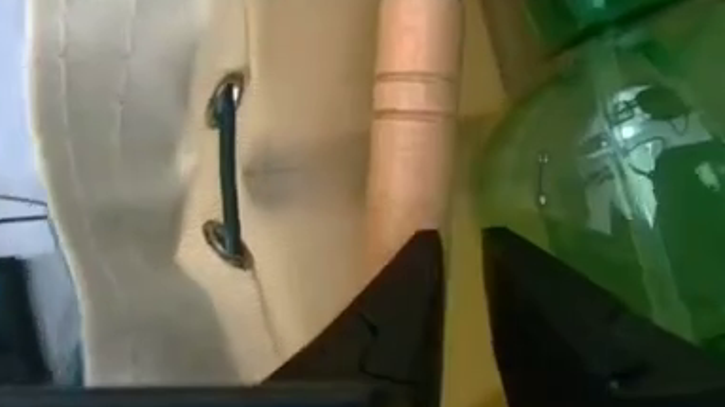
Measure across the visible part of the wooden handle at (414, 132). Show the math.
Actual span ≈ 1.3 cm
Edges: (374, 130), (454, 135)
Apparent span = sqrt((454 - 374)^2 + (135 - 130)^2) = 80 px
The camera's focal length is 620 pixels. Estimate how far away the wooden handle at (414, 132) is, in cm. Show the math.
Depth = focal length * actual span / apparent span = 620 * 1.3 / 80 = 10.1 cm
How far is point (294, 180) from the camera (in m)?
0.115
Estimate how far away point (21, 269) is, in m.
1.887
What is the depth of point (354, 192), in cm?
11.7
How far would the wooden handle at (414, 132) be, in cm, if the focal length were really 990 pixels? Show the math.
Depth = focal length * actual span / apparent span = 990 * 1.3 / 80 = 16.1 cm
